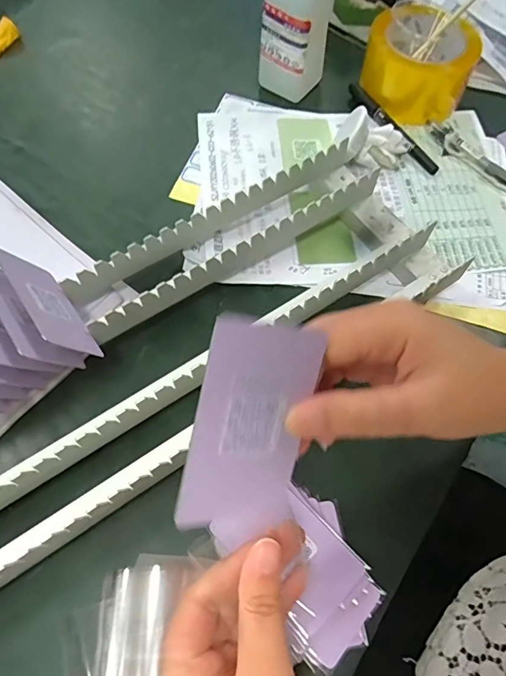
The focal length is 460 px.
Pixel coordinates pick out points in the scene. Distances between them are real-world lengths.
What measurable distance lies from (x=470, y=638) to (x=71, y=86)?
63.5 centimetres

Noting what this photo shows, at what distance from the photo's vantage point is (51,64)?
52.1 centimetres

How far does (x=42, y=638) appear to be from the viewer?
267 millimetres

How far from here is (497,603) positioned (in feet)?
1.128

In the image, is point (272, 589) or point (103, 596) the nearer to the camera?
point (272, 589)

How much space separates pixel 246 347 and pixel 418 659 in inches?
13.61

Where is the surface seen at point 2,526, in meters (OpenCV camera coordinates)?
(-0.157, 0.119, 0.286)

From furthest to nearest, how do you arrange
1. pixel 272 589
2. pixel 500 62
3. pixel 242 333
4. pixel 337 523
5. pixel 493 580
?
1. pixel 500 62
2. pixel 493 580
3. pixel 337 523
4. pixel 272 589
5. pixel 242 333

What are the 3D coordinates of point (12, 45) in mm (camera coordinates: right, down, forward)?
(-259, -315, 531)

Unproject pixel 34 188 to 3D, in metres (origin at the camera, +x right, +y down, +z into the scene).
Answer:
(-0.199, -0.135, 0.437)

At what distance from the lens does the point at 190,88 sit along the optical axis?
0.515m

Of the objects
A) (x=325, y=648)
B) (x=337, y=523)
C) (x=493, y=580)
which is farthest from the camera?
(x=493, y=580)

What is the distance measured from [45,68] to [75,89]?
0.051 m

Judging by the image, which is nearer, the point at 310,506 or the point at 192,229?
the point at 310,506

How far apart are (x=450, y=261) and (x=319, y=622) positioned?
0.313 m

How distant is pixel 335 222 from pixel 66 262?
9.37 inches

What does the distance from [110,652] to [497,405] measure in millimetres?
260

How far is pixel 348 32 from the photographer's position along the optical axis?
53.8 centimetres

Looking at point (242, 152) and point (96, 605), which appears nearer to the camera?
point (96, 605)

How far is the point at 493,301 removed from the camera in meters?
0.388

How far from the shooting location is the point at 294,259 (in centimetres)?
40.6

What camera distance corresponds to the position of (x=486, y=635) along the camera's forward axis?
0.328 metres

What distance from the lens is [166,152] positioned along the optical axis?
0.464 m
